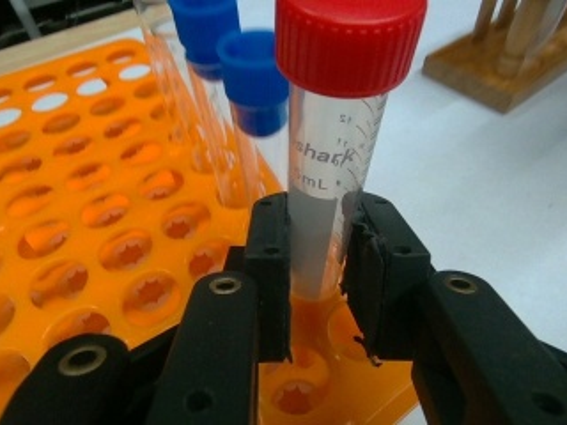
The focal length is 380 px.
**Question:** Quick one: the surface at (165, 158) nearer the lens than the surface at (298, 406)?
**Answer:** nope

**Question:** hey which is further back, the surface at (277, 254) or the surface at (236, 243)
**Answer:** surface at (236, 243)

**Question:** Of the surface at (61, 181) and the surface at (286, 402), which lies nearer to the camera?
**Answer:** surface at (286, 402)

